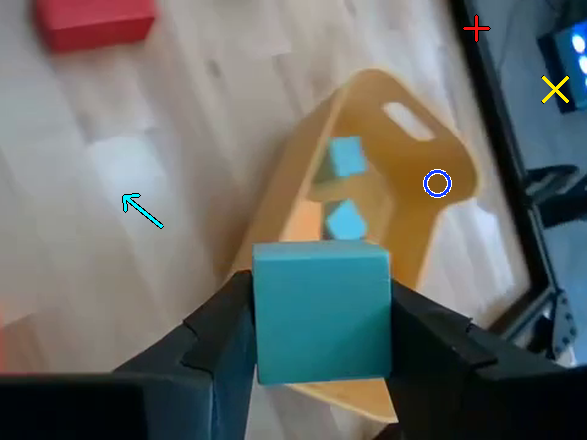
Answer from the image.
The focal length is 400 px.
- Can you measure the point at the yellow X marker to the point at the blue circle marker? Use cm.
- About 258.1 cm
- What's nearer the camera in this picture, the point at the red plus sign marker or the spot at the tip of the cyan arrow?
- The spot at the tip of the cyan arrow
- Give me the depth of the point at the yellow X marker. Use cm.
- About 235.4 cm
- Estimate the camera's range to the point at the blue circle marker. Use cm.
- About 32.2 cm
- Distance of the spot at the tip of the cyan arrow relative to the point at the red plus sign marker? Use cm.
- About 40.2 cm
